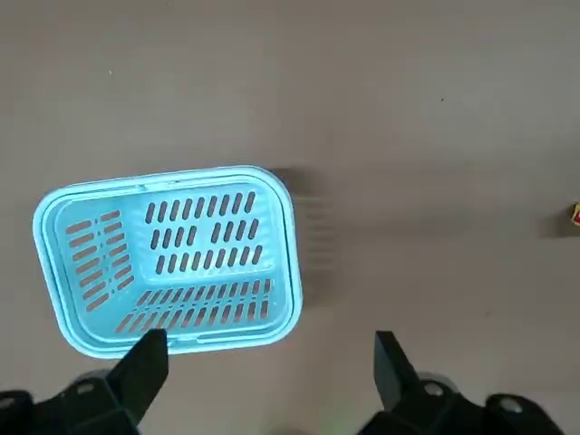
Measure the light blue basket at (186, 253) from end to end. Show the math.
Real span ~ 32.2 cm
Endpoints: (45, 277), (295, 250)
Apparent span = sqrt((295 - 45)**2 + (277 - 250)**2) = 251 px
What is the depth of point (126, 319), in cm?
53.0
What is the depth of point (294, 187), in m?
0.600
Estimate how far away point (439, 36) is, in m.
0.548
